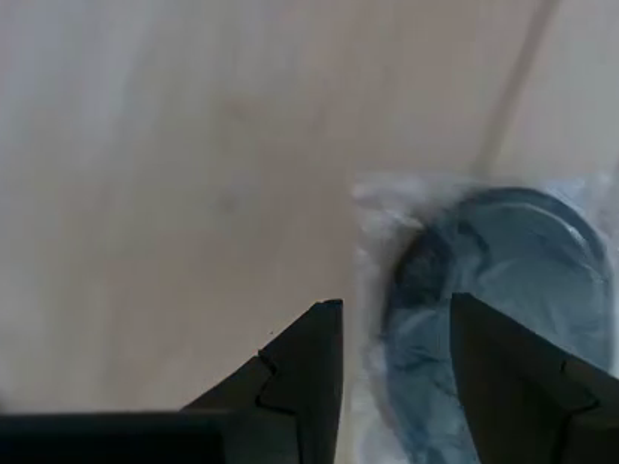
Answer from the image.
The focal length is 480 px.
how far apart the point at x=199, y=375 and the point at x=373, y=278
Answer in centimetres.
5.4 cm.

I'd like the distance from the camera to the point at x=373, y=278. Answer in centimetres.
13.6 cm.

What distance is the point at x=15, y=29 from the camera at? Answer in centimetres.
11.2 cm.

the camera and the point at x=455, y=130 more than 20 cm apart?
No.

